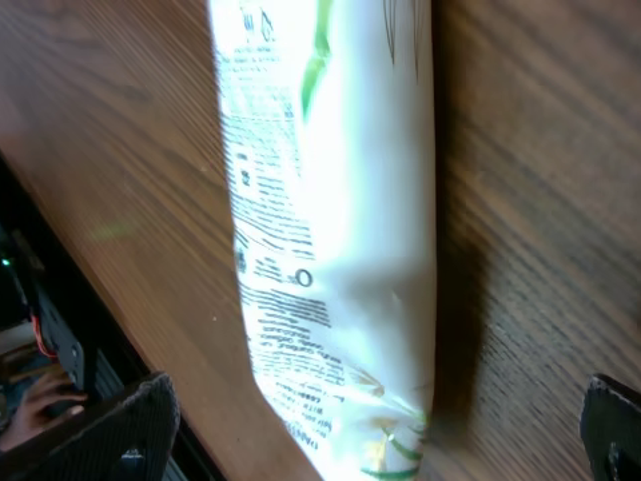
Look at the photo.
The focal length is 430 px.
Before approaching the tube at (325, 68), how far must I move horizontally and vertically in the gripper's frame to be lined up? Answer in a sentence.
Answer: The in-plane displacement from the gripper axis to the tube at (325, 68) amounts to 1.2 centimetres to the left and 6.5 centimetres up.
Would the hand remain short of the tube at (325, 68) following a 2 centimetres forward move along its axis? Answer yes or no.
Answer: yes
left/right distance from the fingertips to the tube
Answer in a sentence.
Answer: Laterally, the tube lies away from the gripper tips by 1.2 centimetres to the left.
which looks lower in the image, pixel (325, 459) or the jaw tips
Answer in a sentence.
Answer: In the image, pixel (325, 459) appears lower than the jaw tips.
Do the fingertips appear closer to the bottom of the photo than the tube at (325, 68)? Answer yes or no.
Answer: Yes.
